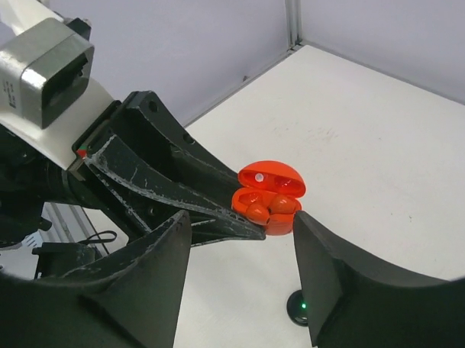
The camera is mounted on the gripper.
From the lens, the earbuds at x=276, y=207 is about 19.6 centimetres away.
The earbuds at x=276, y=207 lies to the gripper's right.
